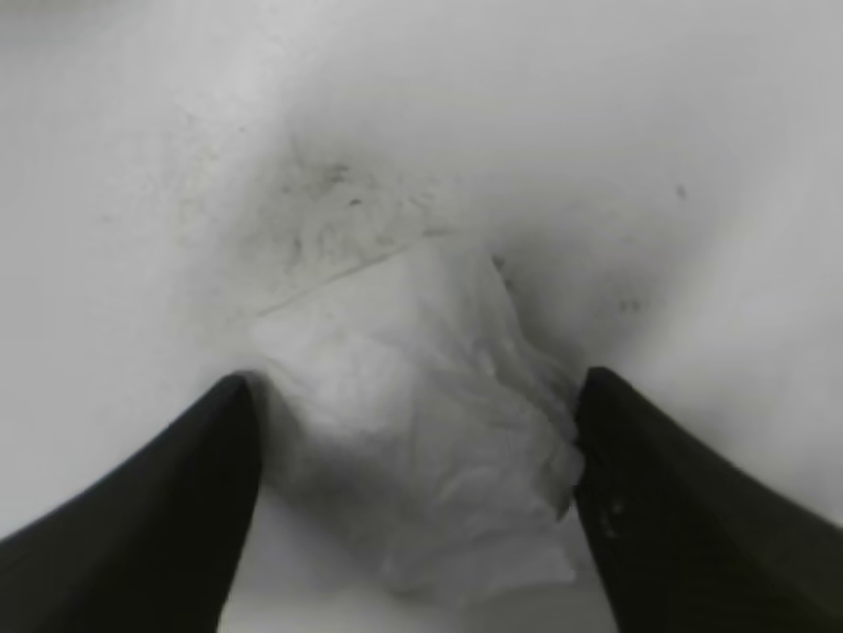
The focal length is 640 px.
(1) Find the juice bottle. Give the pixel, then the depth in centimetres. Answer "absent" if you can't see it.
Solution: absent
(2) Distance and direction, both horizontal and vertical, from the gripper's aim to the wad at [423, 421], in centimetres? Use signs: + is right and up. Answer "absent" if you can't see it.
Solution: 0.1, 1.3
